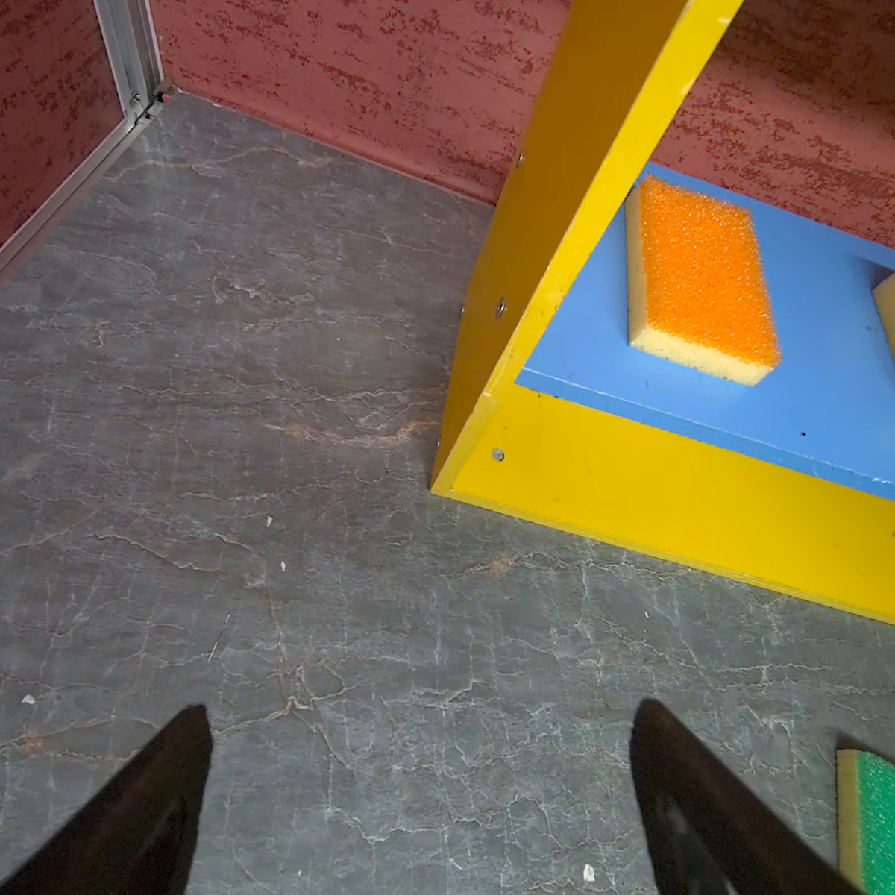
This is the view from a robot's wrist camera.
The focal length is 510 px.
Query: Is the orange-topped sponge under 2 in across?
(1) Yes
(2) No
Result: 2
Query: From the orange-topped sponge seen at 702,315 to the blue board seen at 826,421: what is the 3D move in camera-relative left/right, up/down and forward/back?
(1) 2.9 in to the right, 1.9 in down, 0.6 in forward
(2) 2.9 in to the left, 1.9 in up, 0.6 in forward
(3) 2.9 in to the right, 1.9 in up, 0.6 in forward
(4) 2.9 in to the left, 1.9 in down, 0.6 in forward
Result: 1
